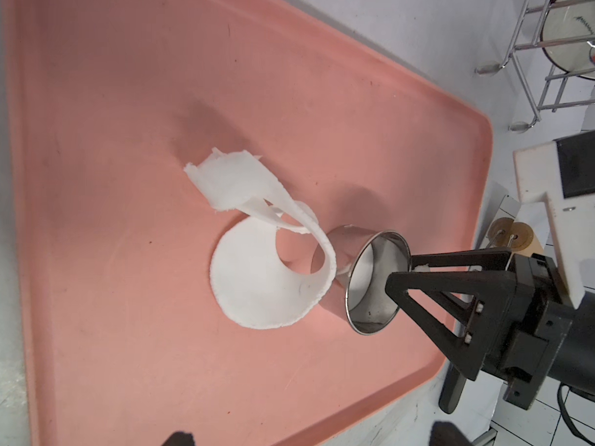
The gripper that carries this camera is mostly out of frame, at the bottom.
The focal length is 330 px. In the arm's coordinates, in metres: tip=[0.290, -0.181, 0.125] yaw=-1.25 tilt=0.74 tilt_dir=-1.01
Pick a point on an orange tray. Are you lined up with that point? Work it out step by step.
Orange tray: at (162, 63)
Going straight down, the gripper lands at: (157, 309)
Error right in the image: about 0.015 m
Error up in the image: about 0.108 m
Image right, in the arm's axes = (cos(yaw), sin(yaw)) = (cos(-1.25), sin(-1.25)) = (0.315, -0.949)
Image up, in the arm's axes = (-sin(yaw), cos(yaw)) = (0.949, 0.315)
Move = error right * image right + error up * image up = 0.015 * (0.315, -0.949) + 0.108 * (0.949, 0.315) = (0.107, 0.020) m
New position = tip + move = (0.290, -0.181) + (0.107, 0.020) = (0.397, -0.161) m
Distance to move = sqrt(0.107^2 + 0.020^2) = 0.109 m
Lined up (within 0.02 m)? 0.109 >= 0.02, so no
